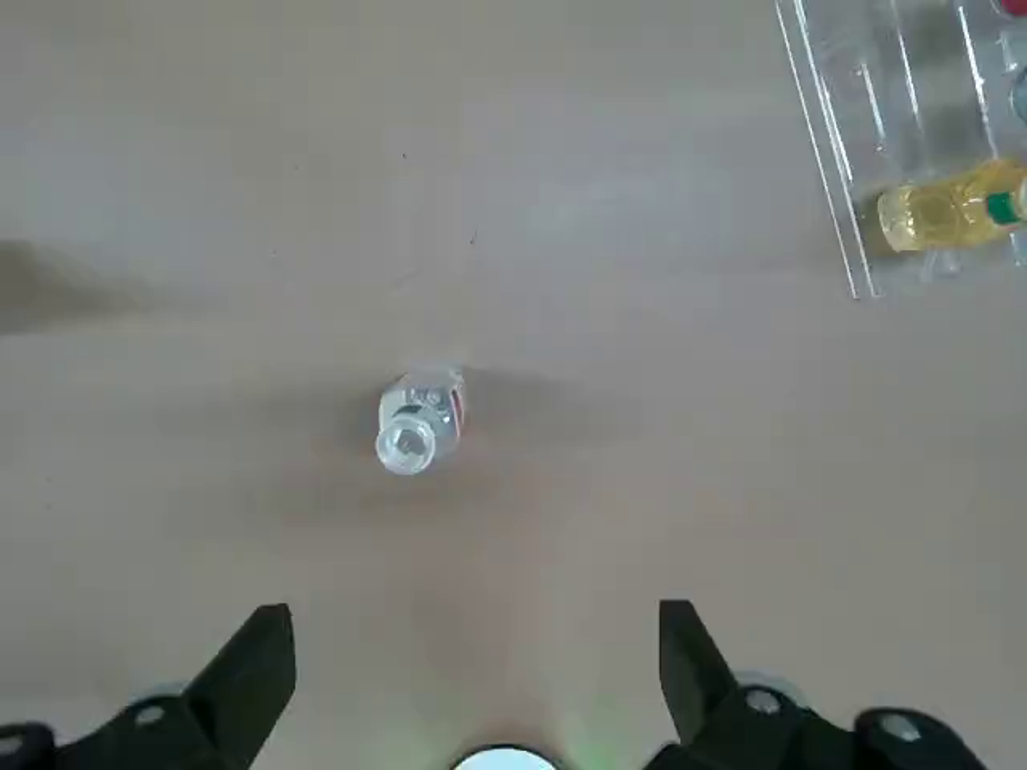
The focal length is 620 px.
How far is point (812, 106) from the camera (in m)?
0.576
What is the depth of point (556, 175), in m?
0.589
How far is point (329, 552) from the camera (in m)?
0.656
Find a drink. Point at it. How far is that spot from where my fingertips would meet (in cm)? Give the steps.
Where the fingertips would meet: pixel (481, 605), depth ≈ 15.6 cm
Drink: pixel (974, 207), depth ≈ 47.5 cm
Forward = object depth − fingertip depth = 47.5 − 15.6 = 31.9 cm
Right of the fingertips ≈ 36.2 cm
Down from the fingertips ≈ -19.3 cm
Distance = √(forward² + right² + down²) = √(31.9² + 36.2² + (-19.3)²) = 52.0 cm
